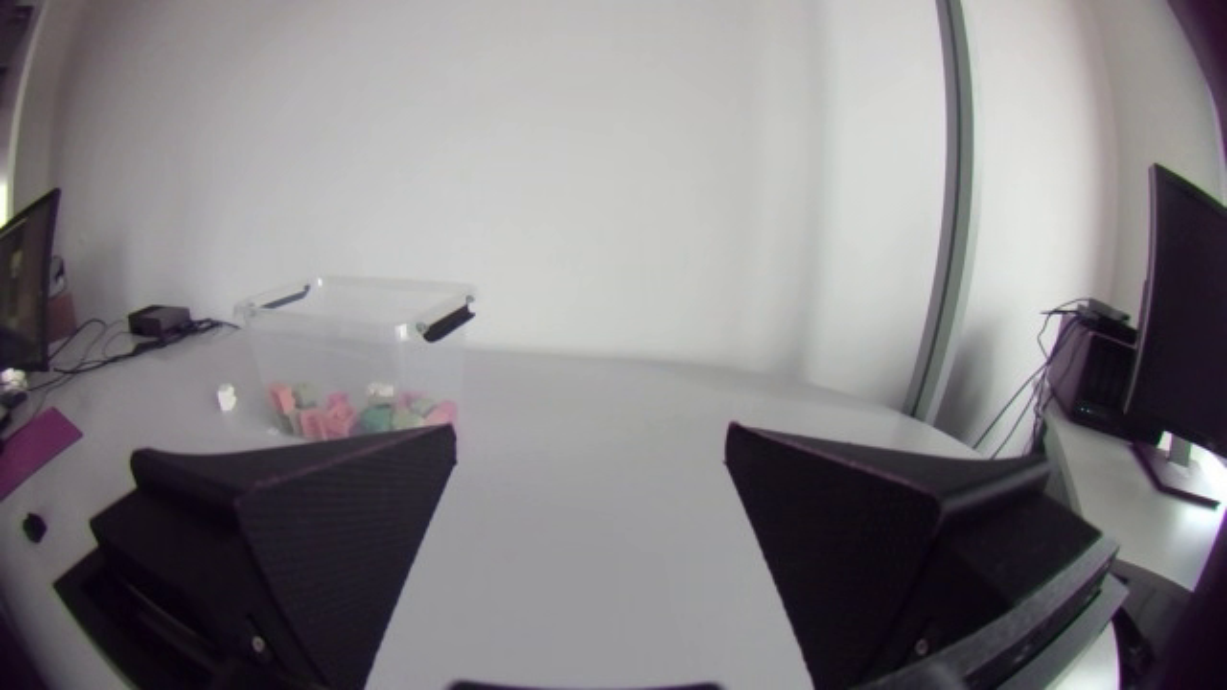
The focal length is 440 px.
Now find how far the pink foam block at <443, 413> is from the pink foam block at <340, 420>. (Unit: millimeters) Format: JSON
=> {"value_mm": 129}
